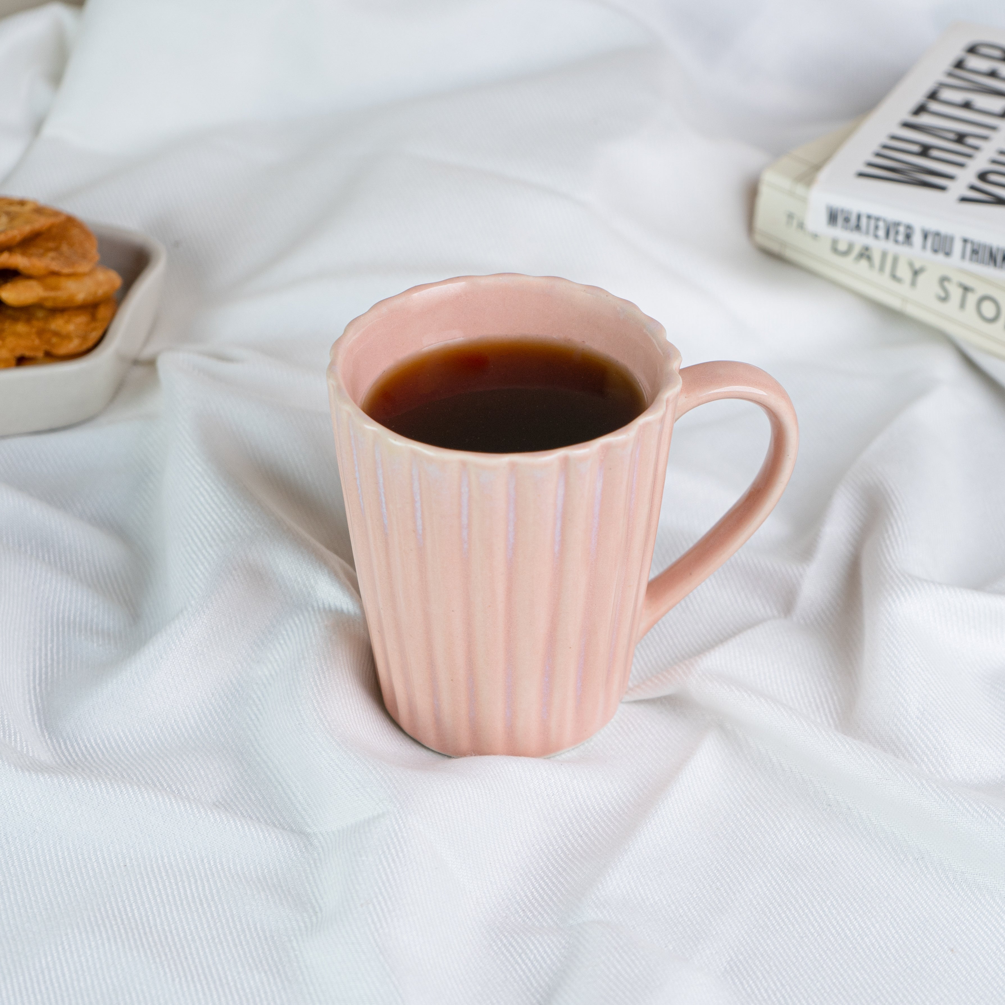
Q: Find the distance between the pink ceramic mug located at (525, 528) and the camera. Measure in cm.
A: 40.9 cm
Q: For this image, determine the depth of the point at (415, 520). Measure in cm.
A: 41.2 cm
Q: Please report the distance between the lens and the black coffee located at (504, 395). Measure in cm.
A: 44.3 cm
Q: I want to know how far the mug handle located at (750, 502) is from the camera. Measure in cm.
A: 46.8 cm
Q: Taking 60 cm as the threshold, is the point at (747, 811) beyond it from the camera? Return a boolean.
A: false
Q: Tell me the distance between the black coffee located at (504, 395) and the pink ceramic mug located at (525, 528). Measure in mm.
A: 48 mm
